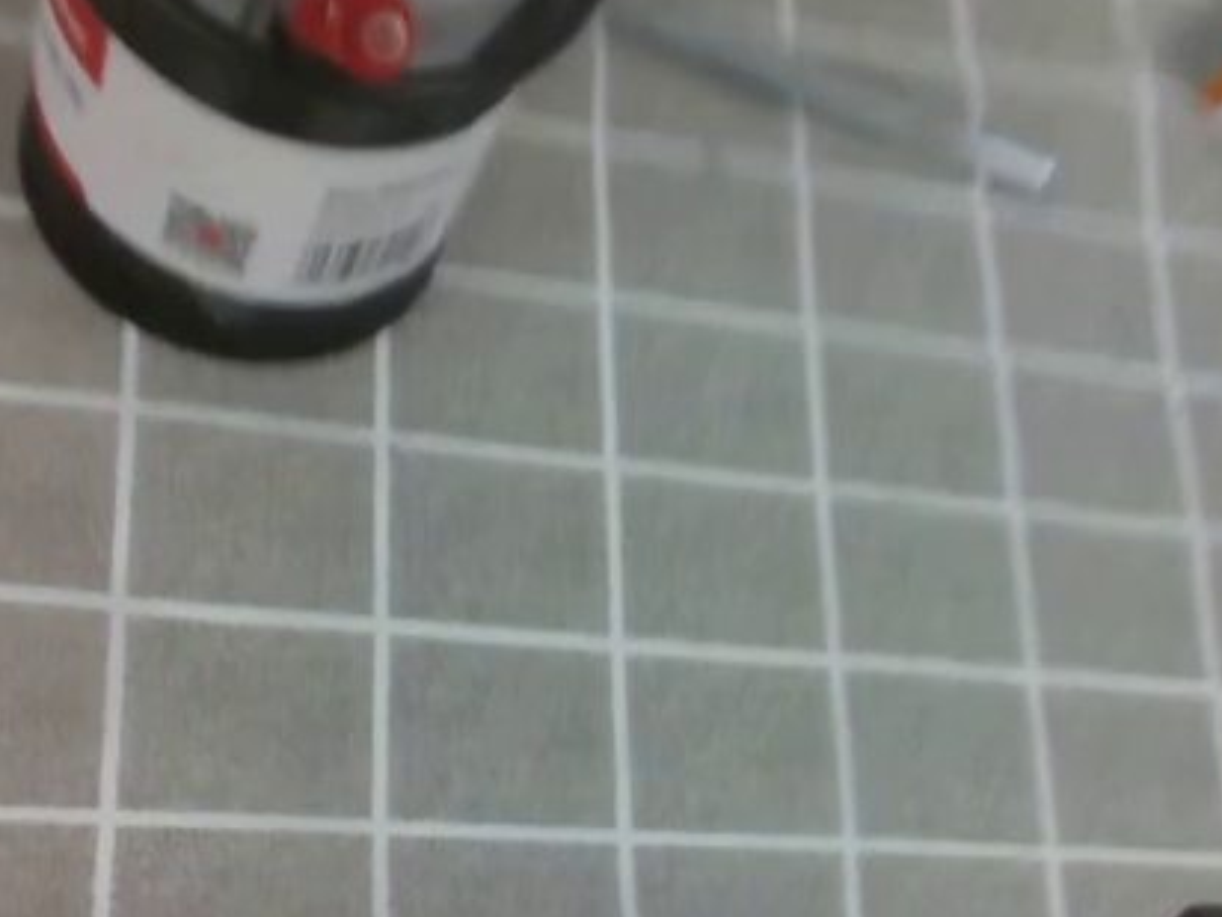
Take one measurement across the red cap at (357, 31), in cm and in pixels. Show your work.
Actual size ≈ 1.9 cm
Endpoints: (289, 31), (416, 31)
Size in the image = 416 - 289 = 127 px
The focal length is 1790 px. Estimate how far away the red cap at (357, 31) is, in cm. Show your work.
Depth = focal length · actual size / size in the image = 1790 · 1.9 / 127 = 26.8 cm
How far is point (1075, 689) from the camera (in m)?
0.392
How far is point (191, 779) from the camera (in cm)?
32.2
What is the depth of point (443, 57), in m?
0.276
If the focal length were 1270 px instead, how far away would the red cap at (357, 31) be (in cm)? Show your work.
Depth = focal length · actual size / size in the image = 1270 · 1.9 / 127 = 19.0 cm
